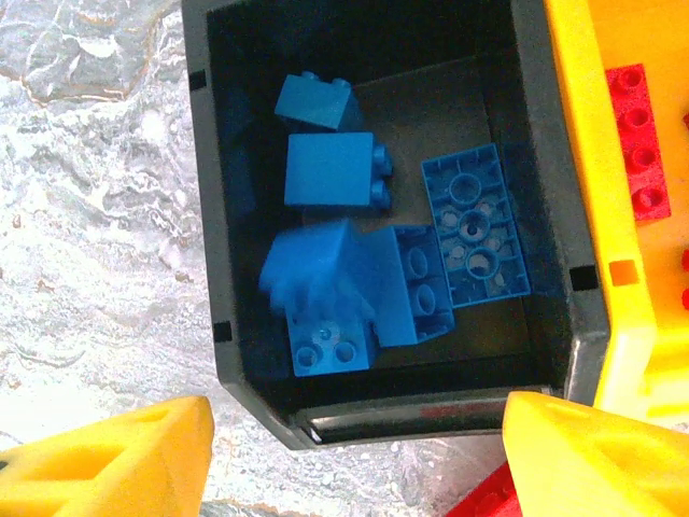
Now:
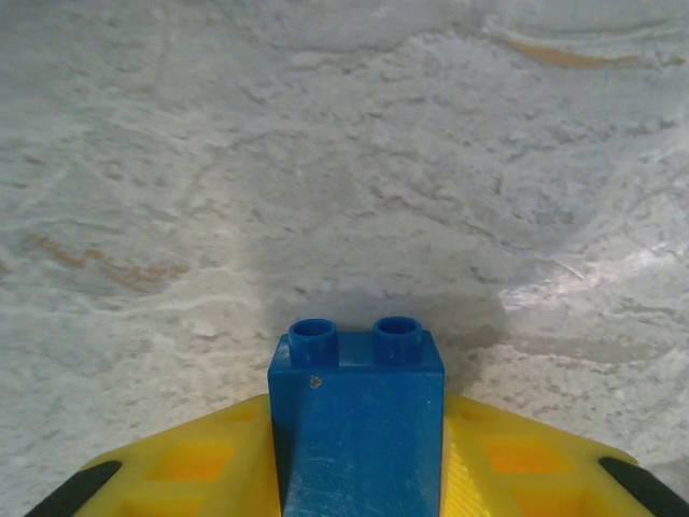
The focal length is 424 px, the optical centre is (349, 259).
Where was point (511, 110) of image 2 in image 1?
out of view
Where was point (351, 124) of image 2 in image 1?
out of view
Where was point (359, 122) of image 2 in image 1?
out of view
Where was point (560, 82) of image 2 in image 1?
out of view
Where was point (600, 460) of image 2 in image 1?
on the gripper
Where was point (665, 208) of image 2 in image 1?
out of view
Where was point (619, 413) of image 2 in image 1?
out of view
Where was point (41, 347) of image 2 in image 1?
out of view
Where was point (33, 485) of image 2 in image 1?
out of view
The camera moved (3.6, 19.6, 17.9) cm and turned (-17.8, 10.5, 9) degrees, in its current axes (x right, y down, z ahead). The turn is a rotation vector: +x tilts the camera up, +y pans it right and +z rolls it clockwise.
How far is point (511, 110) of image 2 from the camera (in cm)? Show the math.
Same point in image 1: out of view, so can't triangulate
Depth by eye ≈ 7.8 cm
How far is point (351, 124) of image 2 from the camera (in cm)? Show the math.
Same point in image 1: out of view, so can't triangulate
Depth by eye ≈ 8.0 cm
